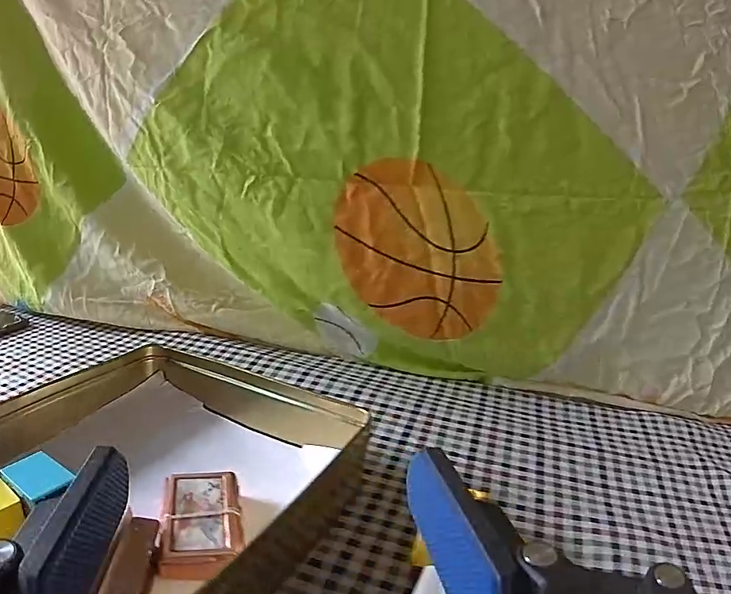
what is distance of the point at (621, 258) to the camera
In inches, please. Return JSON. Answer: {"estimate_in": 15.7}
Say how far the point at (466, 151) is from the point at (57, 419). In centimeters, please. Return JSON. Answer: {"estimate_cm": 38.8}
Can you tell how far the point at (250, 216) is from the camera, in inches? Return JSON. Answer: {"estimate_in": 17.8}
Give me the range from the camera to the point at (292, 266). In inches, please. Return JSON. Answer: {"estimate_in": 18.1}
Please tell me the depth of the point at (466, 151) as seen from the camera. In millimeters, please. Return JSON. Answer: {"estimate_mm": 402}
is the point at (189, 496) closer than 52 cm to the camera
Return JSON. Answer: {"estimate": true}
